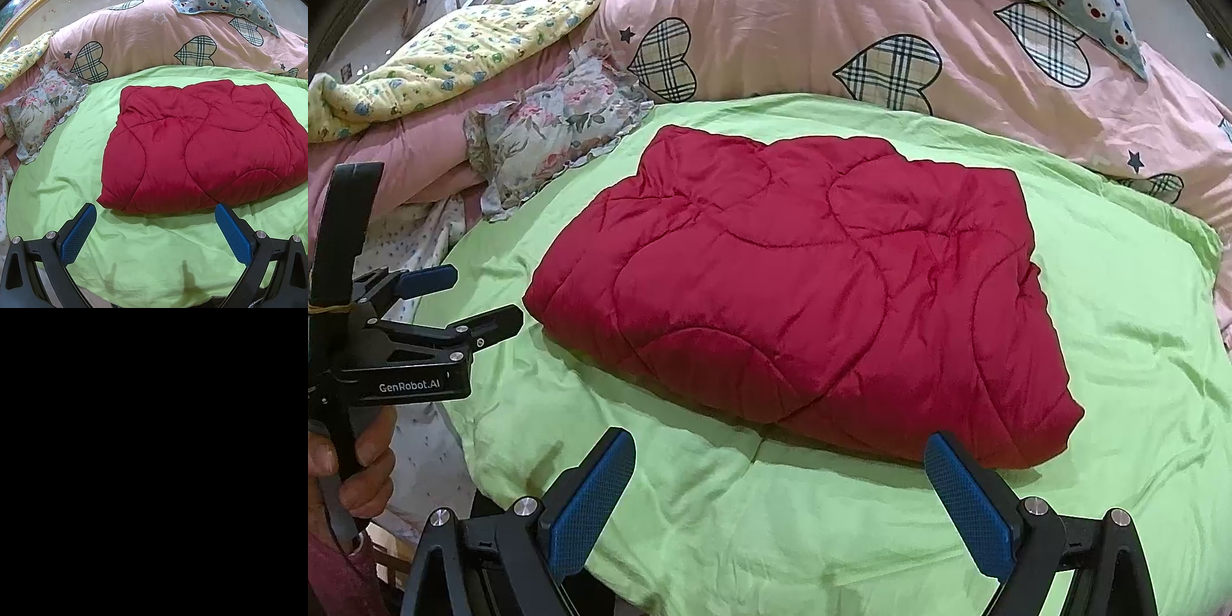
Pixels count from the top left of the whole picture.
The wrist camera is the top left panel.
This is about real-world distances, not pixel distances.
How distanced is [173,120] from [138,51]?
0.455m

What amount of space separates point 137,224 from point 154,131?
0.575 feet

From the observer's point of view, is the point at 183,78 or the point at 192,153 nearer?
the point at 192,153

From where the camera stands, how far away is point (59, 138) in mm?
451

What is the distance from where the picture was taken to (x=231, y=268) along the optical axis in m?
0.170

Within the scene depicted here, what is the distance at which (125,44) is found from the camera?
1.613 ft

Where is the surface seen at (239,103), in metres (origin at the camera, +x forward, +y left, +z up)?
(0.283, -0.195, 0.116)

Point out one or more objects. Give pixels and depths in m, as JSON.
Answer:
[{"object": "lime green sheet", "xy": [153, 255], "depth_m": 0.210}, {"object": "floral pillow", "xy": [39, 113], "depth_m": 0.401}, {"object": "red quilted blanket", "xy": [207, 149], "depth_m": 0.217}]

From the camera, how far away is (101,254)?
0.710 feet

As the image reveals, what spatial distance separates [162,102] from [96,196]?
9.98 inches

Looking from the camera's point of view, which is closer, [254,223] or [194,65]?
[254,223]

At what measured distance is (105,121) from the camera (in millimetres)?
461

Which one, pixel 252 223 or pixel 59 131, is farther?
pixel 59 131

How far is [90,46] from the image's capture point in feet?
1.475

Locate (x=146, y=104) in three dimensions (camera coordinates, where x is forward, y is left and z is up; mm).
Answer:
(316, 16, 111)

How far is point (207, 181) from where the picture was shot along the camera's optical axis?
200 mm

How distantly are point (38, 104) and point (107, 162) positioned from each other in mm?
430

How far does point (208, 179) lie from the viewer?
0.199m
